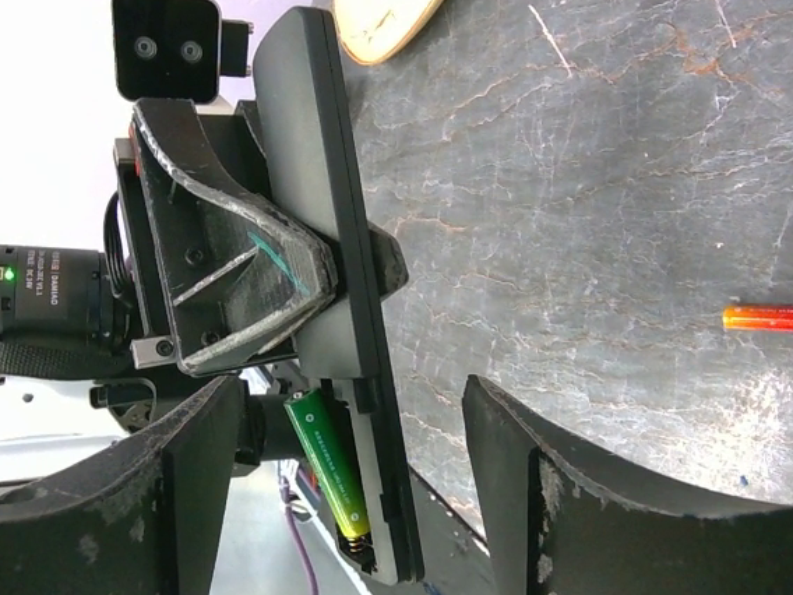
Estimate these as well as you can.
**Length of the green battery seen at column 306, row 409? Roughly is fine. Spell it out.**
forty-three millimetres

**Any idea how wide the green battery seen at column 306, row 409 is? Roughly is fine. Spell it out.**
ten millimetres

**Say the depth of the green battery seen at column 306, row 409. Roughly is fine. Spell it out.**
one hundred forty-nine millimetres

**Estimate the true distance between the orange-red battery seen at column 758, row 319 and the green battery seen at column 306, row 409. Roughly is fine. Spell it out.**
two hundred one millimetres

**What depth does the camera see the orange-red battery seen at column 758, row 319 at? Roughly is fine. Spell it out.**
two hundred twenty-eight millimetres

